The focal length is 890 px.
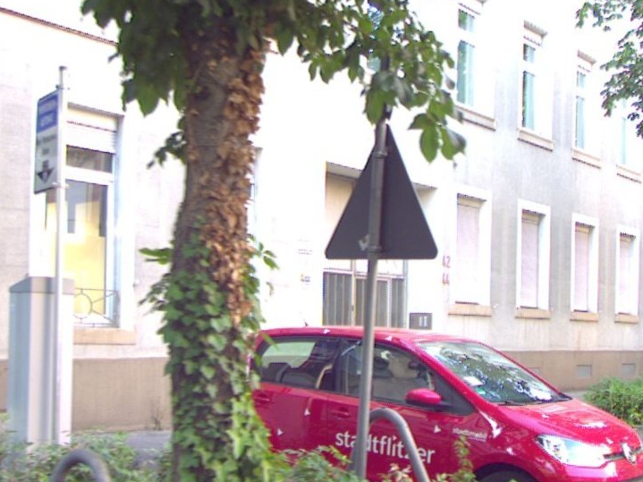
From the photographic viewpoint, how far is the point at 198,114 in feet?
12.1

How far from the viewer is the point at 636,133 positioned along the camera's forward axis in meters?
23.3

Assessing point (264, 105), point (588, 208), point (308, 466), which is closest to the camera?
point (264, 105)

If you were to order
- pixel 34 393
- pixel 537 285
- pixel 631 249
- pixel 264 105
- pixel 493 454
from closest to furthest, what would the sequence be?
pixel 264 105 → pixel 493 454 → pixel 34 393 → pixel 537 285 → pixel 631 249

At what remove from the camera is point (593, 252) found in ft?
69.0

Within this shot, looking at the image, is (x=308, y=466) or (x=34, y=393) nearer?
(x=34, y=393)

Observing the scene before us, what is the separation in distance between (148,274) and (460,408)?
5490mm

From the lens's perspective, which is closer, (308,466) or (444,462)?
(444,462)

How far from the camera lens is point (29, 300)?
650cm

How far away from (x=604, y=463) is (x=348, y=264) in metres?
9.03

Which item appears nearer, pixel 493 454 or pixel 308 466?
pixel 493 454

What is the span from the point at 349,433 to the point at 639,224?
18.1m

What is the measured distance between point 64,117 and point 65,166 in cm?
38

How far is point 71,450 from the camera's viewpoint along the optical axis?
18.2 ft

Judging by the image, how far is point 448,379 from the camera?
6292 mm

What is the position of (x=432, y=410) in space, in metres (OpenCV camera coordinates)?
(0.78, 1.16, 6.29)

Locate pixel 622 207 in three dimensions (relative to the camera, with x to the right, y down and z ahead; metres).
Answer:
(7.16, -0.71, 22.05)

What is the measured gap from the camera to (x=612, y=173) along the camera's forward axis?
2162 centimetres

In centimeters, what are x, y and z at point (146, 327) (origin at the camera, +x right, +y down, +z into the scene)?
(-214, 101, 1065)

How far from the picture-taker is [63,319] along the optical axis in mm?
6489

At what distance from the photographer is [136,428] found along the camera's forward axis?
1027 cm

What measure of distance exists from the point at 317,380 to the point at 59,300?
228cm

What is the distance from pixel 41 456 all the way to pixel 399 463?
2522mm
